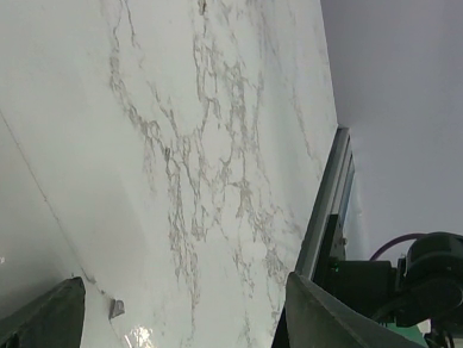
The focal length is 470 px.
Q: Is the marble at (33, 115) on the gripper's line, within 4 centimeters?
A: no
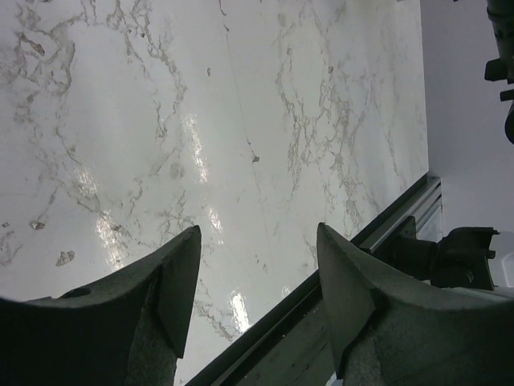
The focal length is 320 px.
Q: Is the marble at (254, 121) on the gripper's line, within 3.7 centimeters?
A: no
